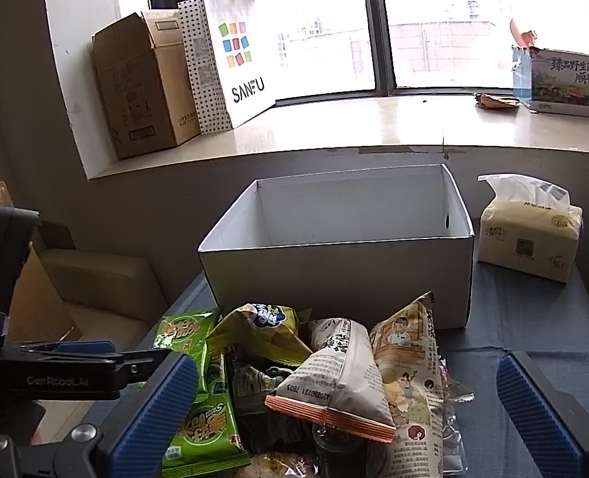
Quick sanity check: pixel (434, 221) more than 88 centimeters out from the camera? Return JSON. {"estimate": false}
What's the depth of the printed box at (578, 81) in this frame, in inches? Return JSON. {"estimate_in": 22.8}
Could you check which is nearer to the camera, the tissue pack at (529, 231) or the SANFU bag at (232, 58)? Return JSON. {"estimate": "tissue pack"}
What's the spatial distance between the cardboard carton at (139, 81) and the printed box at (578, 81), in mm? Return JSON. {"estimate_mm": 1100}
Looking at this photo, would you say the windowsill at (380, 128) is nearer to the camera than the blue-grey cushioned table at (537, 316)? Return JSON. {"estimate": false}
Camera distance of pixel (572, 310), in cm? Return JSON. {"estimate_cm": 33.1}
